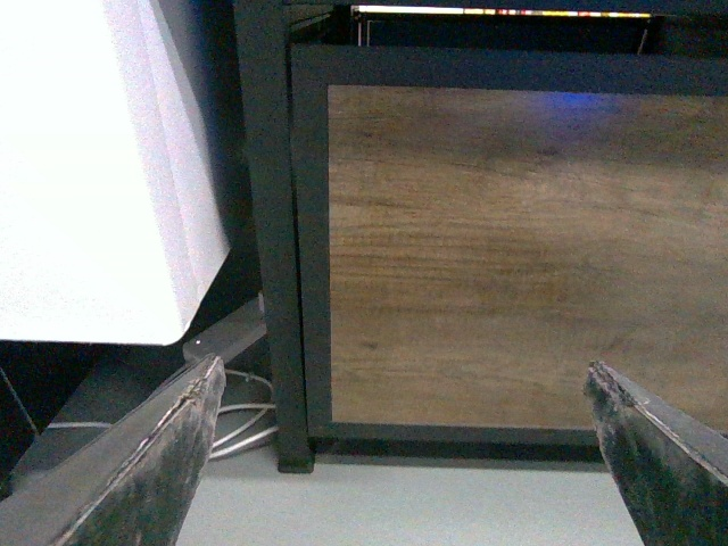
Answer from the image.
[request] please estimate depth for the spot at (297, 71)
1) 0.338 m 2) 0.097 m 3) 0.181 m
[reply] 1) 0.338 m
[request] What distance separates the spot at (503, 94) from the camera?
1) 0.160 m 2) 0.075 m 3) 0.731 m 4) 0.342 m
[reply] 4) 0.342 m
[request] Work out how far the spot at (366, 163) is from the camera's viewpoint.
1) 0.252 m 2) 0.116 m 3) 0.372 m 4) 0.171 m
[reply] 3) 0.372 m
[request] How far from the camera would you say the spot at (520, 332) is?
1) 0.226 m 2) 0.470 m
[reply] 2) 0.470 m
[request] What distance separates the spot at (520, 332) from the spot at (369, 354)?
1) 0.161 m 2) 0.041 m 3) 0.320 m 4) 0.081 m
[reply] 1) 0.161 m
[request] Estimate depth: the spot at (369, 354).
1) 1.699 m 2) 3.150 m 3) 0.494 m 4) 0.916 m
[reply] 3) 0.494 m
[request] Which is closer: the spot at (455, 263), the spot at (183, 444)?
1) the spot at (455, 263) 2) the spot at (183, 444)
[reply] 2) the spot at (183, 444)
